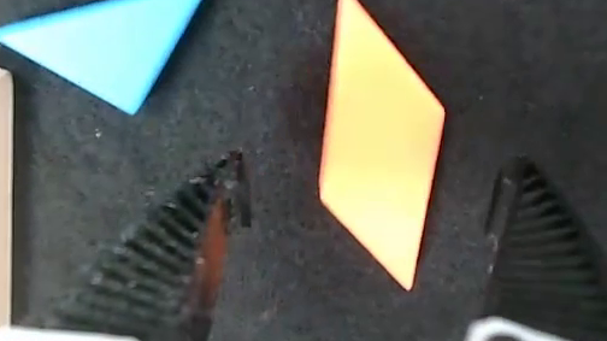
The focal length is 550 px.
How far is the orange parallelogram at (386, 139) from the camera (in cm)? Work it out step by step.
Real size ≈ 2.8 cm
Opposite edges: (323, 133), (440, 145)
Apparent size = √((440 - 323)² + (145 - 133)²) = 118 px
Distance = focal length · real size / apparent size = 550 · 2.8 / 118 = 13.1 cm
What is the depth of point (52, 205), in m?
0.14
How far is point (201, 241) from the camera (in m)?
0.10
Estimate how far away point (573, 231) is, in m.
0.10
